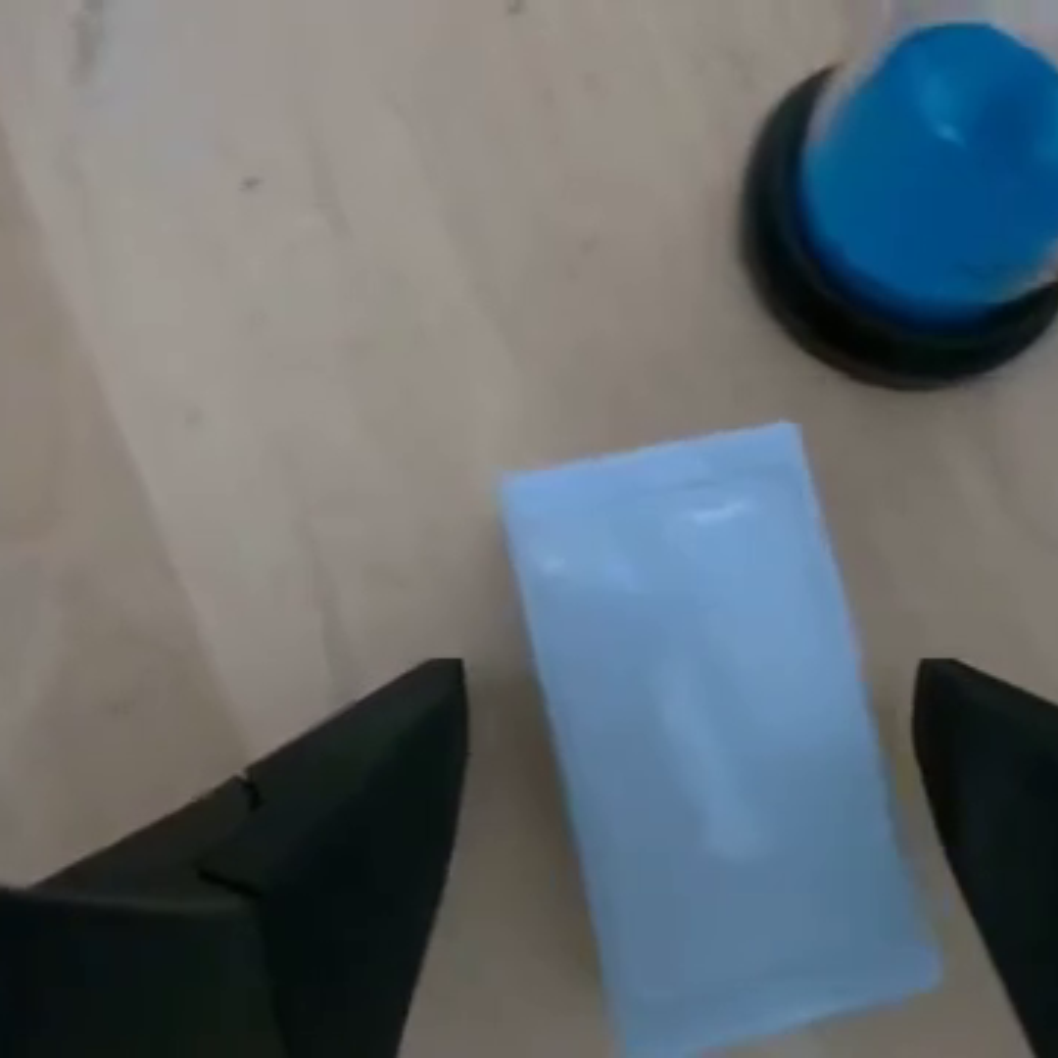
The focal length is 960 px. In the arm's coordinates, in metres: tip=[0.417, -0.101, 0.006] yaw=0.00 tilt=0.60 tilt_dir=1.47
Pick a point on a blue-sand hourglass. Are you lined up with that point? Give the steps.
Blue-sand hourglass: at (959, 151)
Spot straight below the gripper: (681, 699)
Gap right in the image ≈ 0.027 m
Gap up in the image ≈ 0.055 m
Image right, in the arm's axes = (cos(yaw), sin(yaw)) = (cos(0.00), sin(0.00)) = (1.000, 0.000)
Image up, in the arm's axes = (-sin(yaw), cos(yaw)) = (0.000, 1.000)
Move = gap right × image right + gap up × image up = 0.027 × (1.000, 0.000) + 0.055 × (0.000, 1.000) = (0.027, 0.055) m
New position = tip + move = (0.417, -0.101) + (0.027, 0.055) = (0.444, -0.046) m
Distance to move = √(0.027² + 0.055²) = 0.061 m
Lined up (within 0.02 m)? 0.061 ≥ 0.02, so no
